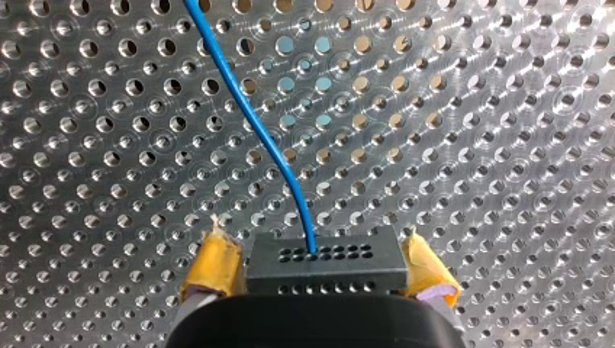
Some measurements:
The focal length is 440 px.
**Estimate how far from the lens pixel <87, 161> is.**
25.0 cm

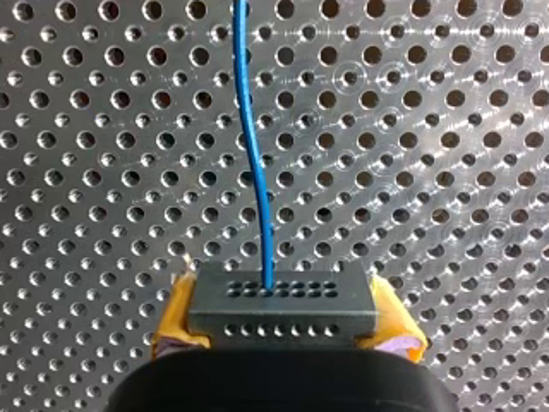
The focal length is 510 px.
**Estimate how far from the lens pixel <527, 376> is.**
30.5 cm

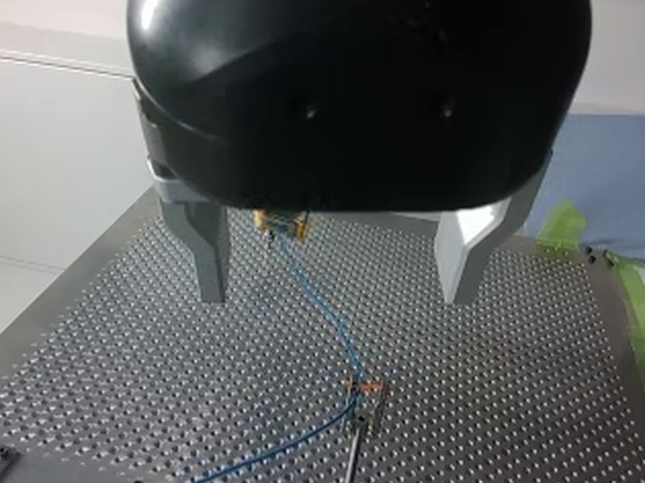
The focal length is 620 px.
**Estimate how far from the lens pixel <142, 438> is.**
63.9 cm

